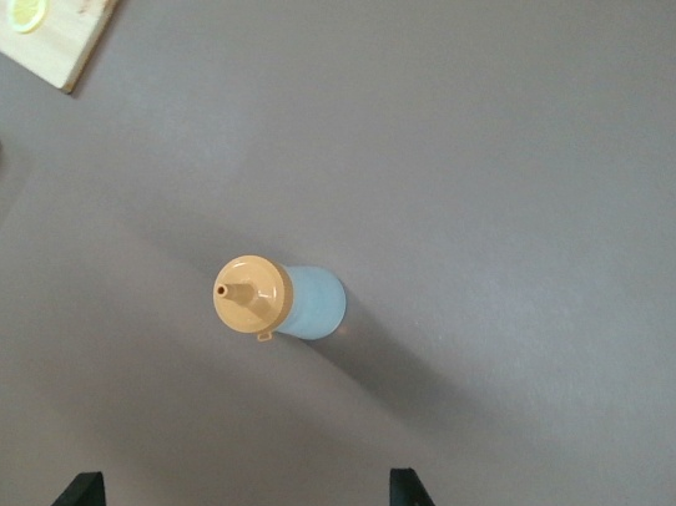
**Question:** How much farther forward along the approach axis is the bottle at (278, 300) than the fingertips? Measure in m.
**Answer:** about 0.16 meters

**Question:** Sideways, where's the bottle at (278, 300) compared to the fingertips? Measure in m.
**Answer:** 0.01 meters to the right

